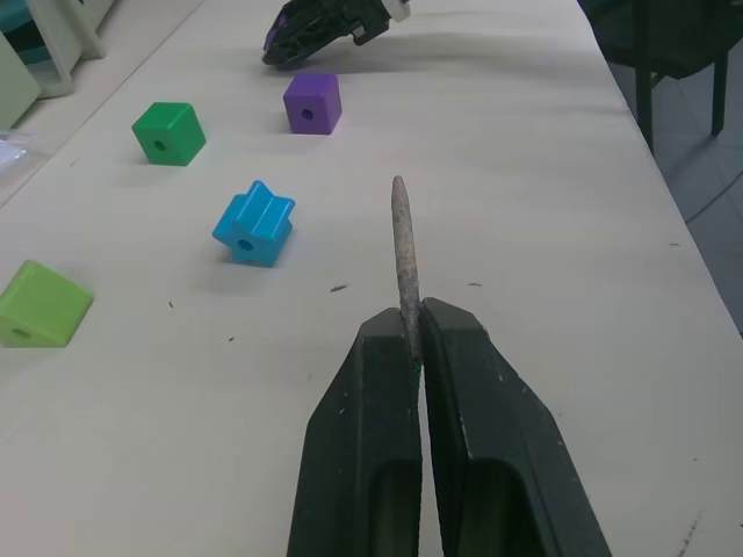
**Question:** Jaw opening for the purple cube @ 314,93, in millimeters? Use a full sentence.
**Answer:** The width across the purple cube @ 314,93 works out to 32 millimeters.

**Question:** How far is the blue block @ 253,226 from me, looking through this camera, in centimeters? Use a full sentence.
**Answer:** From where the picture was taken, the blue block @ 253,226 is about 18.3 centimeters away.

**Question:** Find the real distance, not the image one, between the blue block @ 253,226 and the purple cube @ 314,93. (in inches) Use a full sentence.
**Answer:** The distance from the blue block @ 253,226 to the purple cube @ 314,93 is 4.2 inches.

